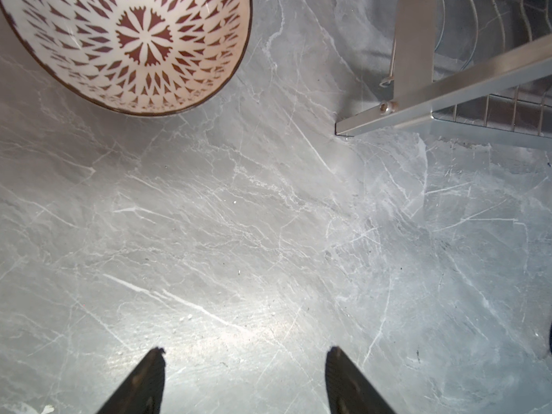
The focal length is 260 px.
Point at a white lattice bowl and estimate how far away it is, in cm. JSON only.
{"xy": [123, 43], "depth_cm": 16.4}
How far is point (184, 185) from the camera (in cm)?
19.2
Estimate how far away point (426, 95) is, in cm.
15.1
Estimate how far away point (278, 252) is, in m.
0.220
